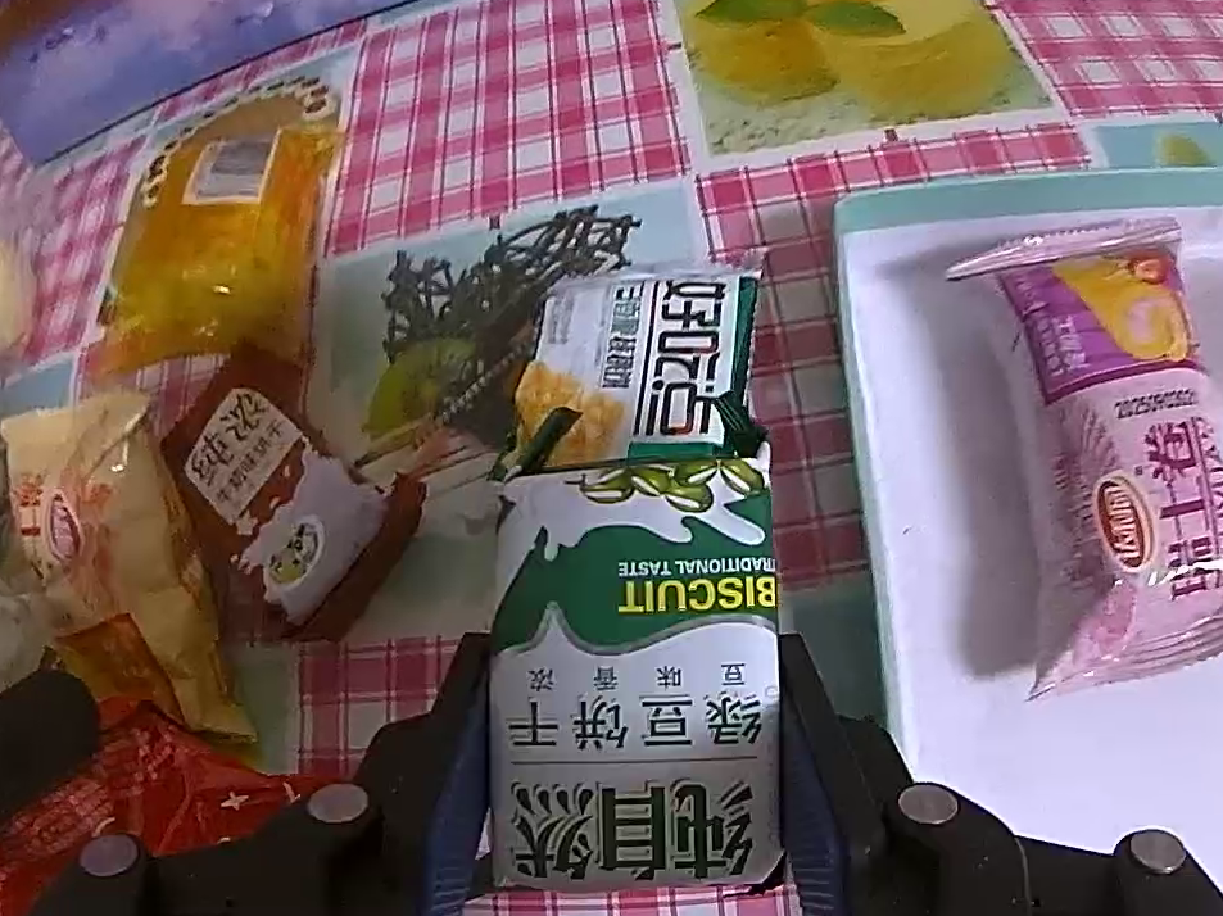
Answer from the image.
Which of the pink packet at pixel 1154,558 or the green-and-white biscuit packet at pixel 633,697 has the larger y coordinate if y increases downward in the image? The green-and-white biscuit packet
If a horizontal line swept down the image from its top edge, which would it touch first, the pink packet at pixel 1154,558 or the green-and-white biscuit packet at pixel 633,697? The pink packet
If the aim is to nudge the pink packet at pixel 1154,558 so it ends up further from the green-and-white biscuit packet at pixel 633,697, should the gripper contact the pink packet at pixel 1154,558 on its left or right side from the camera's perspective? Left
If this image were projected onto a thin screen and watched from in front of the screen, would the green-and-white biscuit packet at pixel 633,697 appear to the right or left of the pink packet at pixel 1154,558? Left
